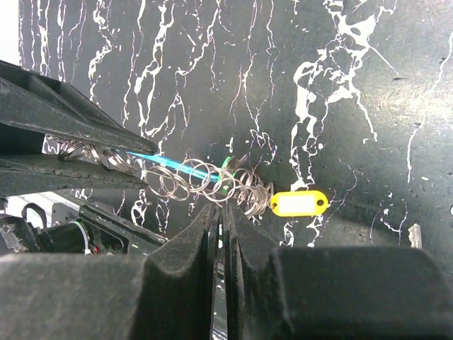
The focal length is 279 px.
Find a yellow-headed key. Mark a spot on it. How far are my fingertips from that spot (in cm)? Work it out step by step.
Where the fingertips would meet: at (211, 204), depth ≈ 14.9 cm
Yellow-headed key: at (299, 203), depth ≈ 23.8 cm
Forward = object depth − fingertip depth = 23.8 − 14.9 = 8.9 cm
Right of the fingertips ≈ 7.0 cm
Down from the fingertips ≈ 1.0 cm
Total distance = √(forward² + right² + down²) = √(8.9² + 7.0² + 1.0²) = 11.4 cm
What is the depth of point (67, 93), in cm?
17.0
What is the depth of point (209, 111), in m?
0.300
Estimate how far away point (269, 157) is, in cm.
26.7
